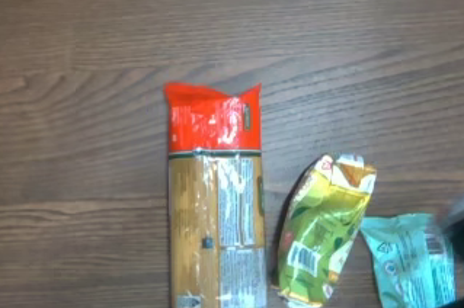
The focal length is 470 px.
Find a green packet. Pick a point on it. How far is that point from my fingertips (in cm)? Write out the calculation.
Where the fingertips would meet: pixel (212, 265), depth ≈ 9.5 cm
Green packet: pixel (408, 243), depth ≈ 42.2 cm
Ahead = object depth − fingertip depth = 42.2 − 9.5 = 32.7 cm
Right of the fingertips ≈ 17.2 cm
Down from the fingertips ≈ 9.6 cm
Straight-line distance = √(ahead² + right² + down²) = √(32.7² + 17.2² + 9.6²) = 38.2 cm
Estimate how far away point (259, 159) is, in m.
0.431
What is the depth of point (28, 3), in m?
0.484
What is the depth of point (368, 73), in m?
0.464
